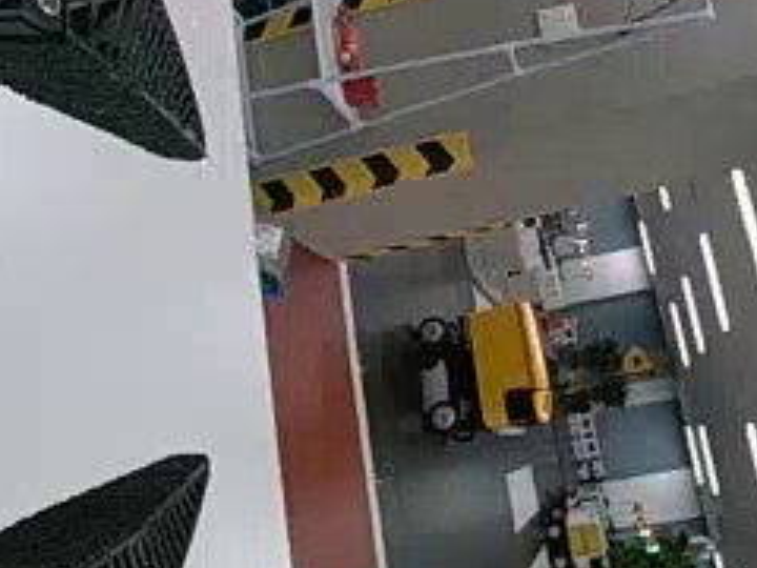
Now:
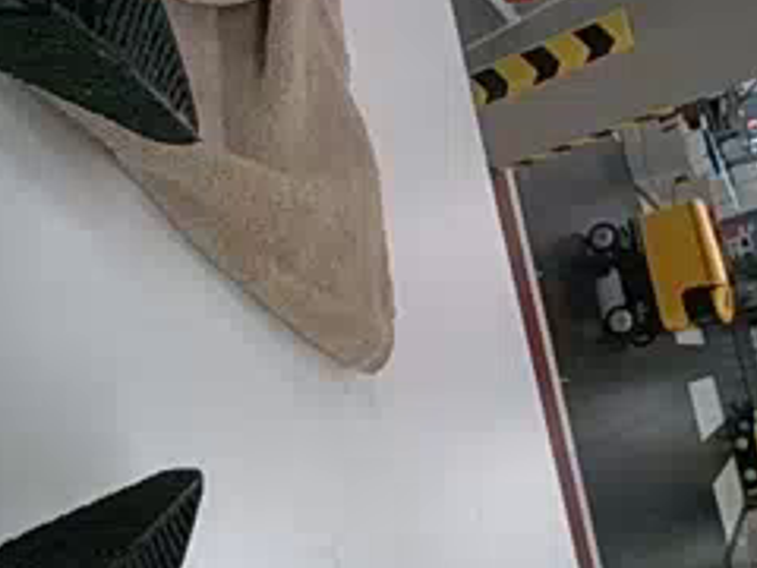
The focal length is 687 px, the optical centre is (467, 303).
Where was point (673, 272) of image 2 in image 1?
[497, 372]
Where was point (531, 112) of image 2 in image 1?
[367, 212]
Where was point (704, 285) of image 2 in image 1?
[526, 387]
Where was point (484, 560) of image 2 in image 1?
out of view
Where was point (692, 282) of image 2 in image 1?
[514, 382]
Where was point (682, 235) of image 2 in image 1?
[508, 335]
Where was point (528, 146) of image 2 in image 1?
[362, 244]
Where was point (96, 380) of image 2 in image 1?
out of view
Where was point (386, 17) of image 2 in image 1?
[154, 219]
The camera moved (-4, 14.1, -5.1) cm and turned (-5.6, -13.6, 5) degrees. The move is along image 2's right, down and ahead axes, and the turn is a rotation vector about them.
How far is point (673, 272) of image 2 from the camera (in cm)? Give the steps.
Same point in image 1: (497, 372)
Lens distortion: small
With the camera's turn undone = (497, 372) rotated by (5.6, 13.6, -5) degrees = (668, 296)
Disparity in y = 296 - 272 = 24 px
Pixels from centre = 296 - 303 = -7 px
Depth = (focal length * move down - pixels from centre * move ahead) / disparity = (687 * 14.1 - (-7) * (-5.1)) / 24 = (9686.7 - 35.7) / 24 = 9651 / 24 = 402.1 cm
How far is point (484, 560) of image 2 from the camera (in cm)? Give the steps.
Same point in image 1: out of view, so can't triangulate
Depth by eye ≈ 45.3 cm
